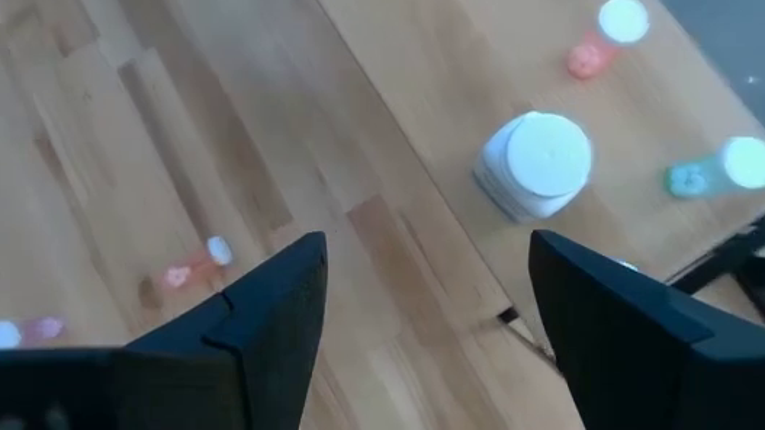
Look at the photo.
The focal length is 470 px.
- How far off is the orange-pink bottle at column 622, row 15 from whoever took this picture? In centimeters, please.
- The camera is 25.1 centimeters from the orange-pink bottle at column 622, row 15.
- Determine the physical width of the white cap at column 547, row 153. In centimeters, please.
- Approximately 3.8 centimeters.
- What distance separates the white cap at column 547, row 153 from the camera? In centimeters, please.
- The white cap at column 547, row 153 sits about 21.4 centimeters away.
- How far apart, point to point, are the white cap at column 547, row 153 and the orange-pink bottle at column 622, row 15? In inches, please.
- About 3.9 inches apart.
